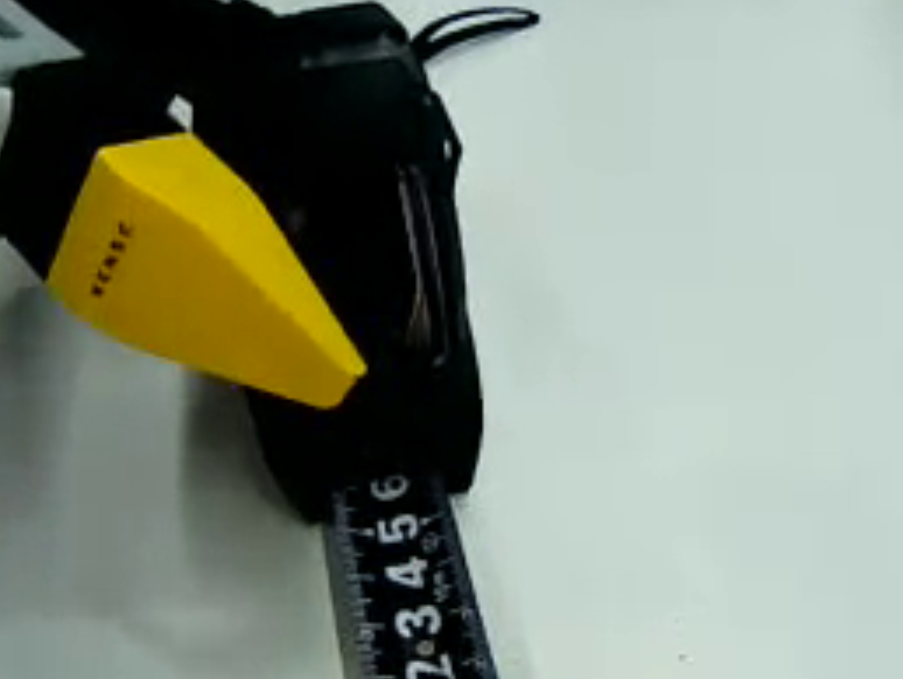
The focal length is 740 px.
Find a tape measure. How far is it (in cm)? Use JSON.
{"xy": [425, 677], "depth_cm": 11.4}
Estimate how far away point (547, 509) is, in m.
0.153
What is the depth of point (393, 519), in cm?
13.8
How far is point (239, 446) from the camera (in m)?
0.171
